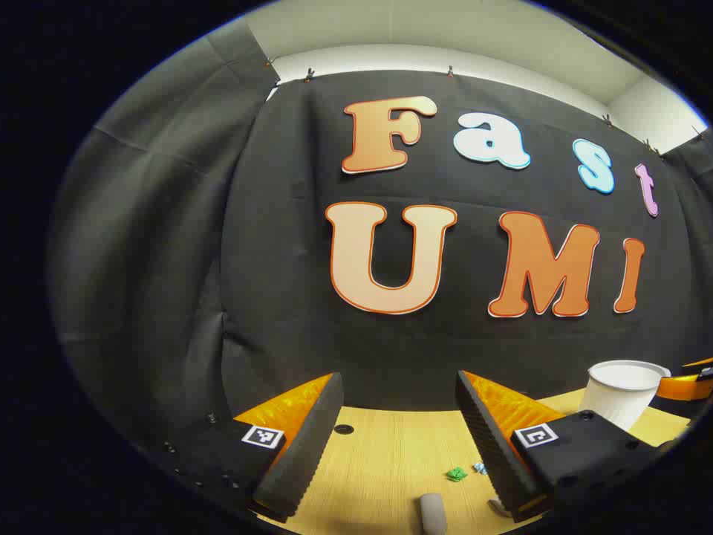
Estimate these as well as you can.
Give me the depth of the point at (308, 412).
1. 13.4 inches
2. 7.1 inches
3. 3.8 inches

3

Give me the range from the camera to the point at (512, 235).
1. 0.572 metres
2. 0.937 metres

1

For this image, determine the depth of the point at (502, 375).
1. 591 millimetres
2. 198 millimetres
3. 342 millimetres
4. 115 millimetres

1

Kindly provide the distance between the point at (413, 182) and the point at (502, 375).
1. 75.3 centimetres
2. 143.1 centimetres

1

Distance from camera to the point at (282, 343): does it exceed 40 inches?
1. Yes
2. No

2

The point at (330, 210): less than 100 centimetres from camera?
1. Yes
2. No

1

